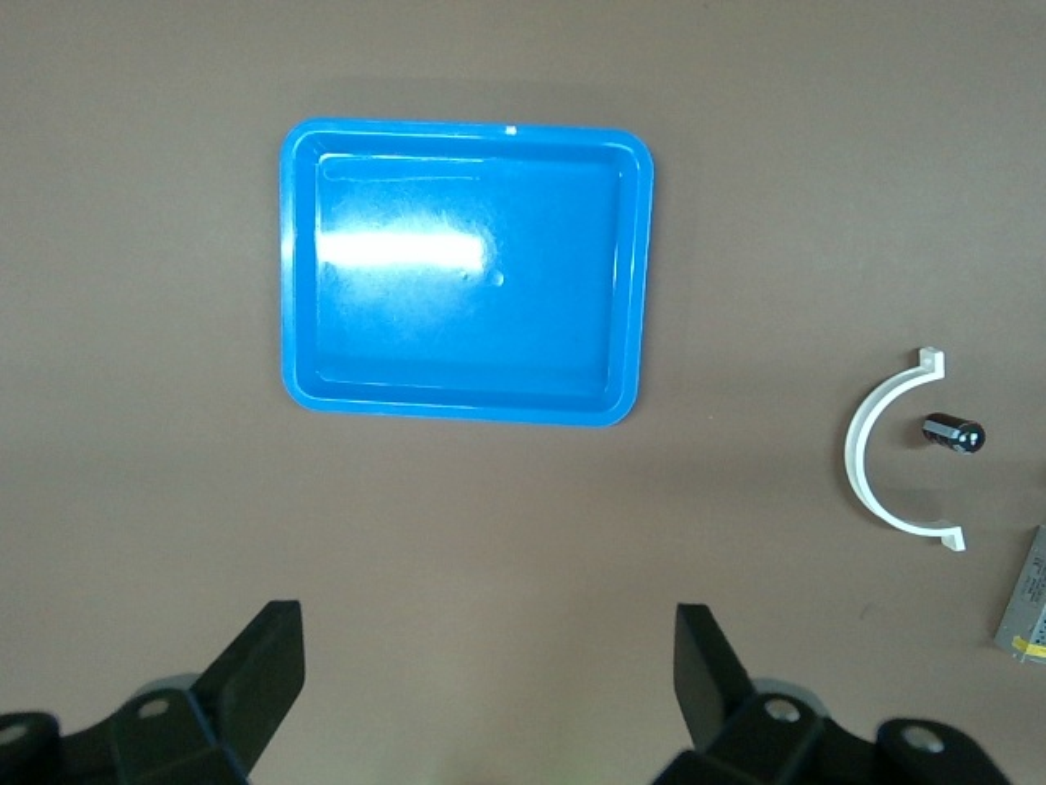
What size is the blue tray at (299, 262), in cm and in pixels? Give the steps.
Real span ≈ 32.9 cm
Edge pixels: (282, 264), (644, 280)
Span in the image = sqrt((644 - 282)^2 + (280 - 264)^2) = 362 px
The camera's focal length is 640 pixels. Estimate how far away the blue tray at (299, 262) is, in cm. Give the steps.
Distance = focal length * real span / span in the image = 640 * 32.9 / 362 = 58.2 cm
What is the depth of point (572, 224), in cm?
58.7
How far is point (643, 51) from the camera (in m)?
0.56
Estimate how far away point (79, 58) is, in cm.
57.4
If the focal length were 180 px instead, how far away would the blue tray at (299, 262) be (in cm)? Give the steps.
Distance = focal length * real span / span in the image = 180 * 32.9 / 362 = 16.4 cm
